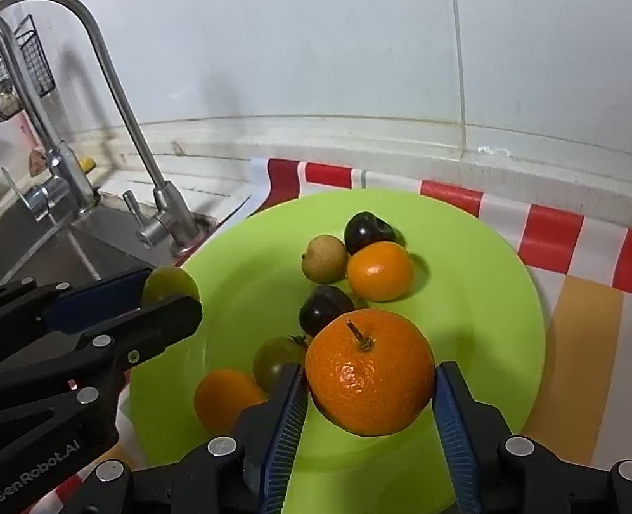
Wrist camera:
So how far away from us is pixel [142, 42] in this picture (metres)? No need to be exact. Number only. 0.34
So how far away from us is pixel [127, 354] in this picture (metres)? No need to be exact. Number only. 0.12
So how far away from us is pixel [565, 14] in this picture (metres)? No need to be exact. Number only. 0.14
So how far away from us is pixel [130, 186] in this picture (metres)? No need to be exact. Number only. 0.46
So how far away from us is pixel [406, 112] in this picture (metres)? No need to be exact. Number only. 0.24
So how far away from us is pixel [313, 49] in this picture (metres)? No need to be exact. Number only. 0.25
